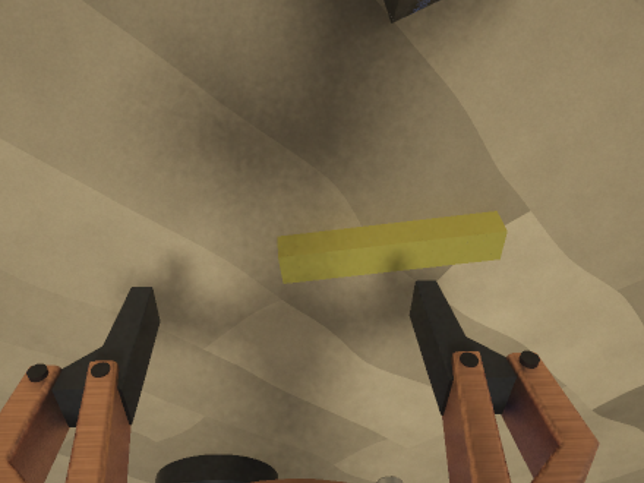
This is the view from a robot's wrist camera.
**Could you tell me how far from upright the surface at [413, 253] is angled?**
90°

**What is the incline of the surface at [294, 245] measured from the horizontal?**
90°

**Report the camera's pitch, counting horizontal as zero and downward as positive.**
46°

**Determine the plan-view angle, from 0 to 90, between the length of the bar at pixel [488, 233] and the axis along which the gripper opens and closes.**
6°

